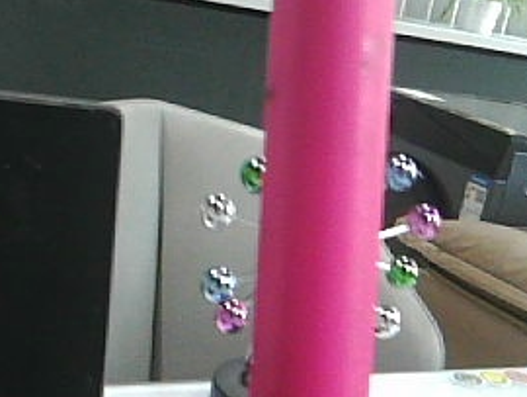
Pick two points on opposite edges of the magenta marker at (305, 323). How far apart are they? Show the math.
True span: about 1.3 cm
Edge pixels: (259, 320), (374, 328)
Apparent span = sqrt((374 - 259)^2 + (328 - 320)^2) = 115 px
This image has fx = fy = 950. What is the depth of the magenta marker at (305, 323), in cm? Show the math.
Distance from the camera = focal length * true span / apparent span = 950 * 1.3 / 115 = 10.7 cm
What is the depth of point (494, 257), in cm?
159.2
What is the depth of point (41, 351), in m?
0.558
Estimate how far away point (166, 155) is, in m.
0.913
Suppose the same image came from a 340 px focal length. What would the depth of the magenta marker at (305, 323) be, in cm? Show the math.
Distance from the camera = focal length * true span / apparent span = 340 * 1.3 / 115 = 3.8 cm
